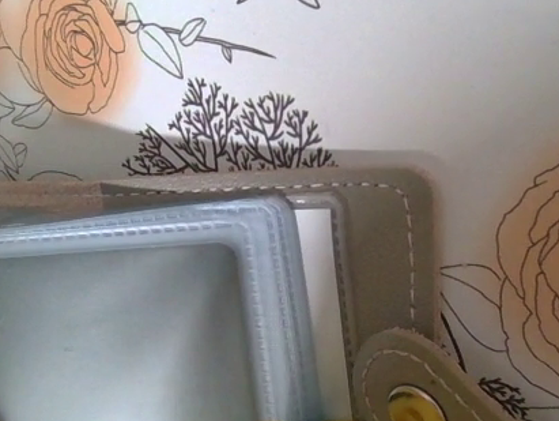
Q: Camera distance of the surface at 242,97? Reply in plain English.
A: About 9.0 centimetres.
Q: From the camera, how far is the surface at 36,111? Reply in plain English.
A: Approximately 11.6 centimetres.
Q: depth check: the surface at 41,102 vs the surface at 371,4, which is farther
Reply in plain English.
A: Looks like the surface at 41,102.
